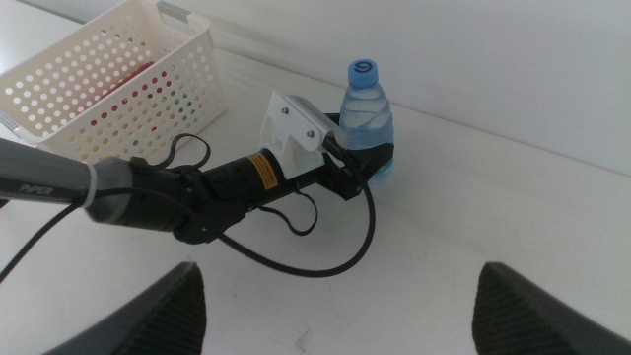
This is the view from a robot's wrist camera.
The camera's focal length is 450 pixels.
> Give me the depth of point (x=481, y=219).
Roughly 53.2 cm.
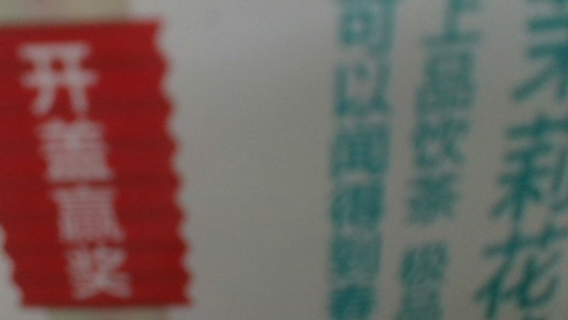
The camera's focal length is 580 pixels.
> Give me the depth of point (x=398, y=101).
Roughly 5.4 cm.
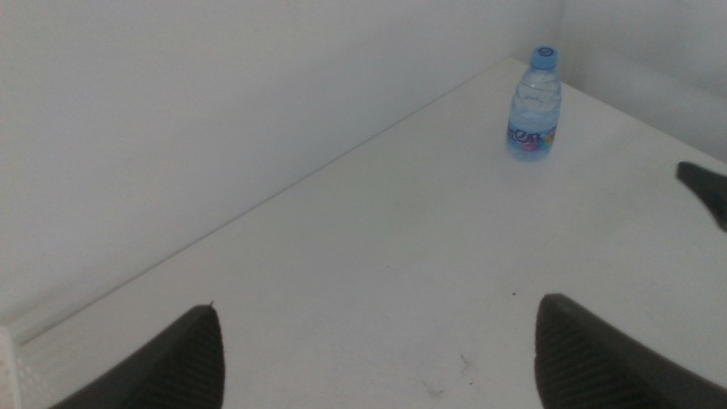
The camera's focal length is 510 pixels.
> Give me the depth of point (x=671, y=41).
Roughly 82.3 cm.
